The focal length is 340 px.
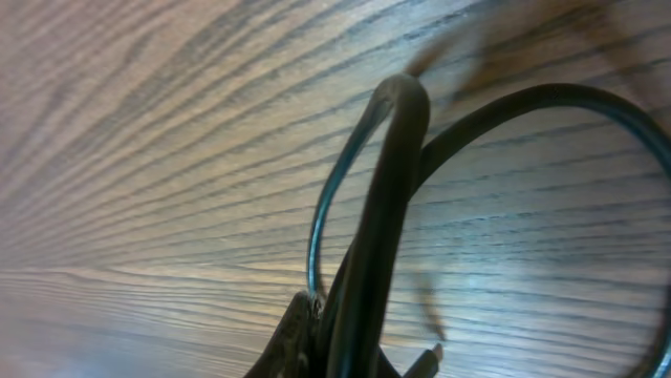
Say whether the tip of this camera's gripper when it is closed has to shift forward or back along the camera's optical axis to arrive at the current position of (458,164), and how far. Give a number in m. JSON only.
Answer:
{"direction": "forward", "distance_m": 0.021}

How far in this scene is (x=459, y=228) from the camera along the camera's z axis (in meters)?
0.13

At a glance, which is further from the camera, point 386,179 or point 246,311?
point 246,311

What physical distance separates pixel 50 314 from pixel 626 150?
0.49 metres

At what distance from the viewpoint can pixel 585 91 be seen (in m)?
0.09

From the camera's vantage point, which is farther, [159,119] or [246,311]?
[246,311]

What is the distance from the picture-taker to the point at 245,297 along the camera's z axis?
0.667ft

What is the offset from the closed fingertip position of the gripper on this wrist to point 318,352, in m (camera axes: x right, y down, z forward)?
(-0.003, -0.004, -0.031)

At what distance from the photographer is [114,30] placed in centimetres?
14.8

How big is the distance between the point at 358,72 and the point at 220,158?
0.08m

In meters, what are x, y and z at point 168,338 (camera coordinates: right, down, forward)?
(-0.134, 0.123, 0.275)

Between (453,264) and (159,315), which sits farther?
(159,315)

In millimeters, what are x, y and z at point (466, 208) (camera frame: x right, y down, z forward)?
(48, 8, 123)

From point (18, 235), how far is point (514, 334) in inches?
15.26

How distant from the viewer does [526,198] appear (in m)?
0.11

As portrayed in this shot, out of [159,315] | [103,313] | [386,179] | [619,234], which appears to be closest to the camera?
[386,179]

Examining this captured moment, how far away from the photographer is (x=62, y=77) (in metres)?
0.18

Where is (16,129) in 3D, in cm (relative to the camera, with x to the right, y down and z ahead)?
(-20.4, -3.7, 21.8)

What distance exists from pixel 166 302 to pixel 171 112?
15.6 centimetres

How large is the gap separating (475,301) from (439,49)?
10.0 cm

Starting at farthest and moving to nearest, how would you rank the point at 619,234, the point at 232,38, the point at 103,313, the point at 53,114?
the point at 103,313
the point at 53,114
the point at 232,38
the point at 619,234

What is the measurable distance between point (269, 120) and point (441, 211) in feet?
0.25

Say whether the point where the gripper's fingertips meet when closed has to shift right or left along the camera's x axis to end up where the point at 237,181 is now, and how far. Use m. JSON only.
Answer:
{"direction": "left", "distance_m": 0.045}

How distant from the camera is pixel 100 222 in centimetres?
23.0

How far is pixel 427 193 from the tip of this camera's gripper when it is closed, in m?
0.06

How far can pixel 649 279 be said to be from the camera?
0.11 meters

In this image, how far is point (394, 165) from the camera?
0.203ft
